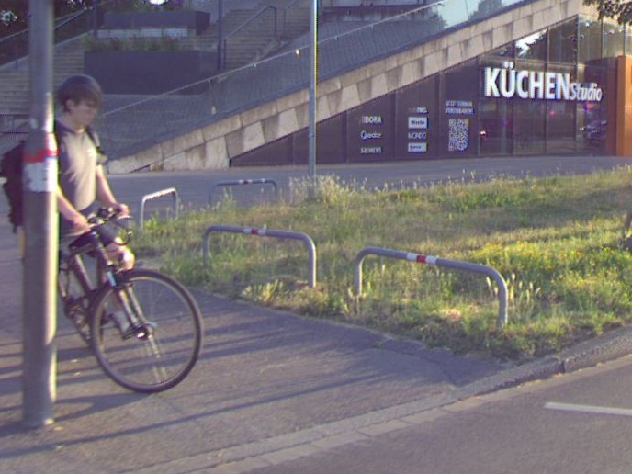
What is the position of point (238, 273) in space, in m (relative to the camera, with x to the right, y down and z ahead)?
(-0.69, 0.31, 8.60)

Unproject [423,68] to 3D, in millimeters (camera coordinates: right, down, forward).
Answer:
(3353, -5040, 27935)

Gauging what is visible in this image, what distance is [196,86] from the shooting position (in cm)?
2582

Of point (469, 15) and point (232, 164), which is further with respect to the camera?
point (469, 15)

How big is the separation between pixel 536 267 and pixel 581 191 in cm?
878

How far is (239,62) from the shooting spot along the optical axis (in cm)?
2786

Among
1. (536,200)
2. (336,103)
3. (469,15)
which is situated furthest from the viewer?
(469,15)

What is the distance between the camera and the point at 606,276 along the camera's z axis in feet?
25.5

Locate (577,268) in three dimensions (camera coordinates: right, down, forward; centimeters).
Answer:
(249, 30, 855)

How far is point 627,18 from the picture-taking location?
9.68 metres

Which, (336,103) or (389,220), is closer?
(389,220)

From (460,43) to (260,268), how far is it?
21881mm

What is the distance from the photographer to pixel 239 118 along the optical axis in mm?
23602

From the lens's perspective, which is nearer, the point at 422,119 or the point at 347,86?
the point at 347,86

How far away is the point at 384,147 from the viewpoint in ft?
89.2

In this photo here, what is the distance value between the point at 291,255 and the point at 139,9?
26.7 metres

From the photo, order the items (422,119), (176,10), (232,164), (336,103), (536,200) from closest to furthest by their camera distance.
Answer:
(536,200), (232,164), (336,103), (422,119), (176,10)

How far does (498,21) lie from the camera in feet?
98.9

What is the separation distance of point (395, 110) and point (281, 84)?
12.6ft

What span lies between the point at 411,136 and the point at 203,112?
7.00 meters

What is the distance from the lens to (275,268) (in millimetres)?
8786

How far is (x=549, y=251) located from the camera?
9303 mm

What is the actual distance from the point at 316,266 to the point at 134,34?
2032 cm
